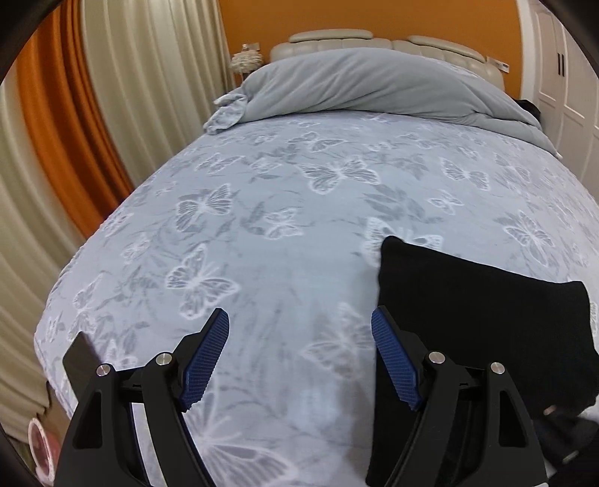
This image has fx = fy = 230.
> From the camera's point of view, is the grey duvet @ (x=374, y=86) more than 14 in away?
Yep
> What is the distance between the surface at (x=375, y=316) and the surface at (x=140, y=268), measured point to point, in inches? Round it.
That's roughly 14 in.
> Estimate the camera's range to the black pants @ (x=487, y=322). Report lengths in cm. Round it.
15 cm or so.
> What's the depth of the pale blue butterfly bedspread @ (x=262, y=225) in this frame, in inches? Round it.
I'd say 13 in.
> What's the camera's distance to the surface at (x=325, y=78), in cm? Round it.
66 cm, roughly.
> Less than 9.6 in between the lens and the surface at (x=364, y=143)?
Nope
